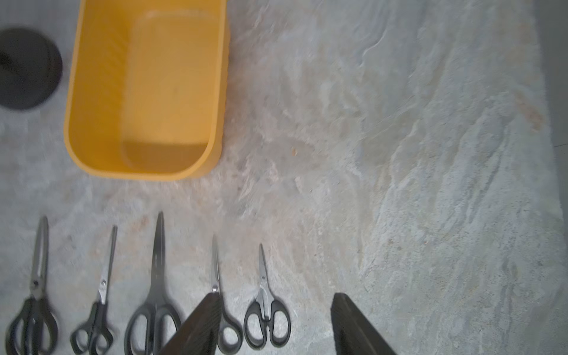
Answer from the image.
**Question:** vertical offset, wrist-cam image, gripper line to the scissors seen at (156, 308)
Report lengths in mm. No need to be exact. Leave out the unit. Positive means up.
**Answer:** -160

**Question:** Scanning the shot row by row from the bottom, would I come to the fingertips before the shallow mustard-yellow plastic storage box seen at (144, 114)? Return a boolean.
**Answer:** true

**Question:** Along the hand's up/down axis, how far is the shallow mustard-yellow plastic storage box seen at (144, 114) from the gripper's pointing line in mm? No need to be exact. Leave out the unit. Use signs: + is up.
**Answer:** 49

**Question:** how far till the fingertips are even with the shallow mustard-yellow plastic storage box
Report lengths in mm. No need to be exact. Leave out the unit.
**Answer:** 231

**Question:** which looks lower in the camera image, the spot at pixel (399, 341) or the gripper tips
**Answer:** the spot at pixel (399, 341)

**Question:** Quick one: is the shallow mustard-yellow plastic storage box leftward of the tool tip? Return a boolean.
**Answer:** true

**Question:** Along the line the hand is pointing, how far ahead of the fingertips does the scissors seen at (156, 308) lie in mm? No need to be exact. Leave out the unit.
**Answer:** 104

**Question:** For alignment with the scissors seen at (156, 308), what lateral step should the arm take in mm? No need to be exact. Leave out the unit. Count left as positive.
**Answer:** 156

